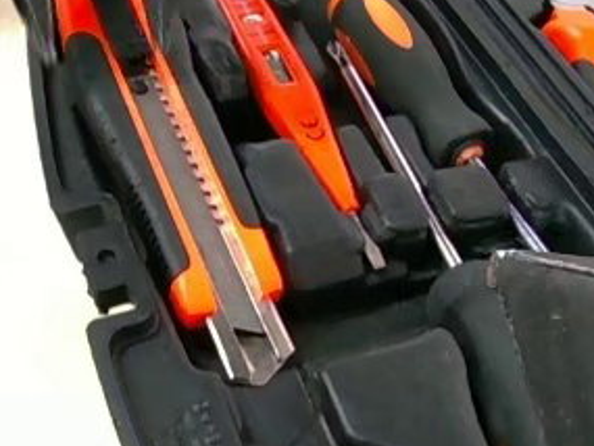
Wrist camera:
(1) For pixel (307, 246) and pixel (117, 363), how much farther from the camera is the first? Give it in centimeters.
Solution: 3.0 cm
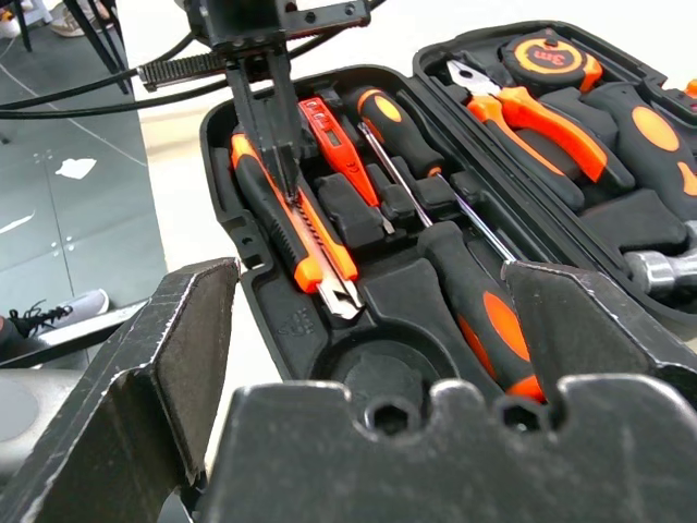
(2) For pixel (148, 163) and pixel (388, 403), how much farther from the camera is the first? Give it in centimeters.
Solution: 27.1 cm
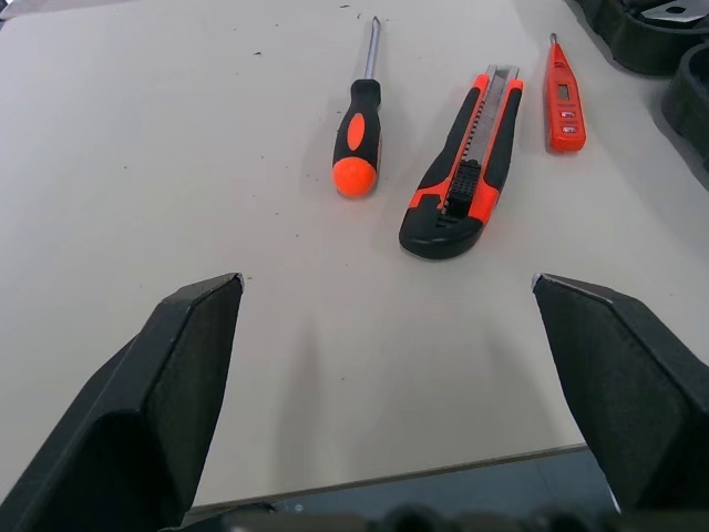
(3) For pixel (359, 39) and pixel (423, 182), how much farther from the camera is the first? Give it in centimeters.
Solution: 10.3 cm
